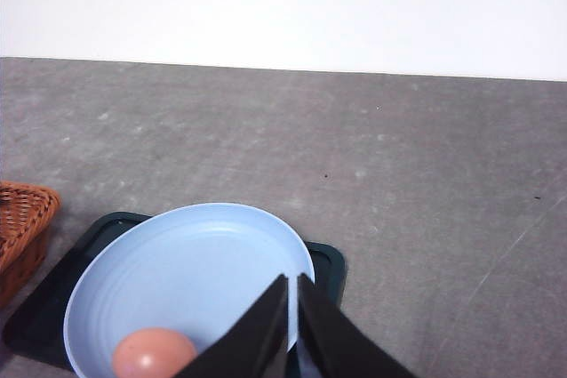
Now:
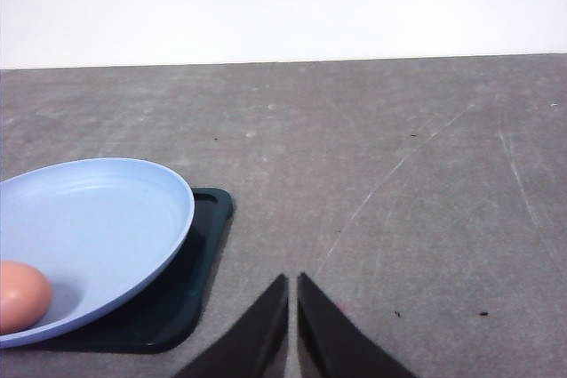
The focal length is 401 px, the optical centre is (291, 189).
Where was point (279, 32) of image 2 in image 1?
[394, 44]
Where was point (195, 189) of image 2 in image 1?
[309, 245]
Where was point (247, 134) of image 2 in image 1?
[357, 174]
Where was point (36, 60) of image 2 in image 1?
[156, 56]
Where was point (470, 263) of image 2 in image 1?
out of view
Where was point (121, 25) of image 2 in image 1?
[236, 28]
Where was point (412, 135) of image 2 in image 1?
[536, 197]
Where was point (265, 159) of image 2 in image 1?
[375, 210]
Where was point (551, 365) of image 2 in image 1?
out of view
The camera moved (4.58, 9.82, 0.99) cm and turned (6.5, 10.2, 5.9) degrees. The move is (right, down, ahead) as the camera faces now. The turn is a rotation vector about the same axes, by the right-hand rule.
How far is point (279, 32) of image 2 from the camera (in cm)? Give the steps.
In image 1: (394, 44)
Lens distortion: small
With the camera's turn undone = (394, 44) rotated by (-6.5, -10.2, -5.9) degrees = (306, 91)
Parallax in y = 91 - 32 = 59 px
Pixels from centre = 91 - 189 = -98 px
Depth = (focal length * move down - pixels from centre * move ahead) / parallax = (401 * 9.82 - (-98) * 0.99) / 59 = (3937.82 - (-97.02)) / 59 = 4034.84 / 59 = 68.4 cm
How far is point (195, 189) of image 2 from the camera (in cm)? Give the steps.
In image 1: (309, 245)
Lens distortion: small
With the camera's turn undone = (309, 245) rotated by (-6.5, -10.2, -5.9) degrees = (245, 294)
Parallax in y = 294 - 189 = 105 px
Pixels from centre = 294 - 189 = 105 px
Depth = (focal length * move down - pixels from centre * move ahead) / parallax = (401 * 9.82 - 105 * 0.99) / 105 = (3937.82 - 103.95) / 105 = 3833.87 / 105 = 36.5 cm
